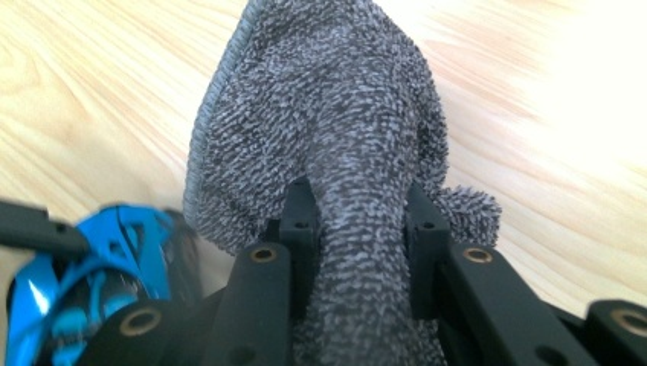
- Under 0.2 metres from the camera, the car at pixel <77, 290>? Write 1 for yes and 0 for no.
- 1
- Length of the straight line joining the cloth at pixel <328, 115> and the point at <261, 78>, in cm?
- around 2.4 centimetres
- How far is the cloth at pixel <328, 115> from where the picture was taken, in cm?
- around 8.2 centimetres
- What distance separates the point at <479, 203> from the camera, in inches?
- around 3.7 inches
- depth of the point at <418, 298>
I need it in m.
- around 0.071 metres
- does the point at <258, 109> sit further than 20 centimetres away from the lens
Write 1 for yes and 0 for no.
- 0
